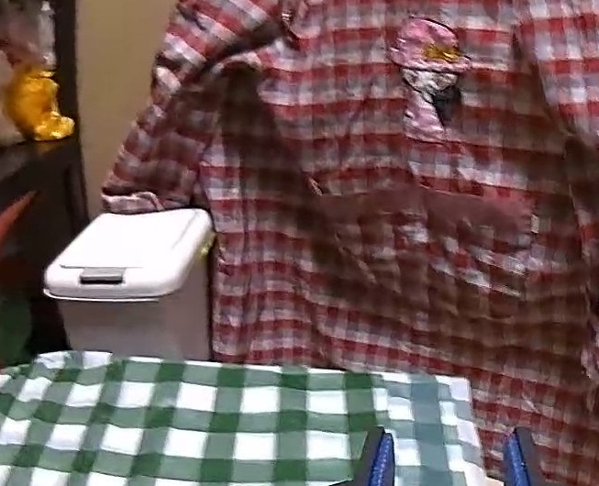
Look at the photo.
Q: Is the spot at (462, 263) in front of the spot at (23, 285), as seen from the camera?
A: yes
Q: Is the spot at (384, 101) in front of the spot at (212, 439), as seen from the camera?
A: no
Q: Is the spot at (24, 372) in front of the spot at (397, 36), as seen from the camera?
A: yes
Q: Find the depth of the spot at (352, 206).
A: The spot at (352, 206) sits 767 mm from the camera.
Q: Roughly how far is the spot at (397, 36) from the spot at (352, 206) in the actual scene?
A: The real-world distance between the spot at (397, 36) and the spot at (352, 206) is approximately 236 mm.
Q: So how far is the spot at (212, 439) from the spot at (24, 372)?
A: The vector from the spot at (212, 439) to the spot at (24, 372) has a length of 235 mm.
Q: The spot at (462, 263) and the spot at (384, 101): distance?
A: Between the spot at (462, 263) and the spot at (384, 101), the distance is 234 mm.
